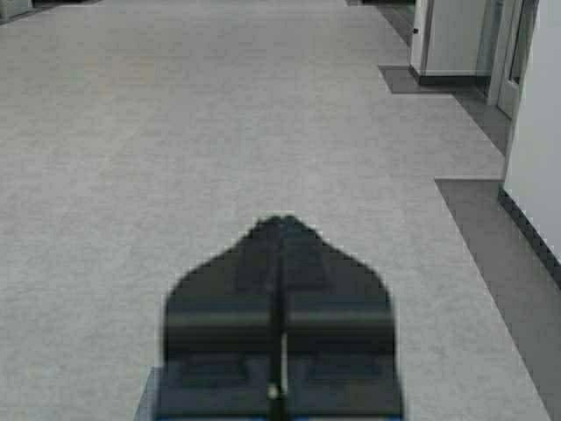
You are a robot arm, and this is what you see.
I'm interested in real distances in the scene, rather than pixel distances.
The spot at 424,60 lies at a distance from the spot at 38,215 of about 11.2 feet.
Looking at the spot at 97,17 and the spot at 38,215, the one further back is the spot at 97,17.
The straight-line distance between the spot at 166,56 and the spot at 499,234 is 14.7 feet.
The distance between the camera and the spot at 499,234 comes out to 8.3 feet.
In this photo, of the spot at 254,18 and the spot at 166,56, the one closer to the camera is the spot at 166,56.
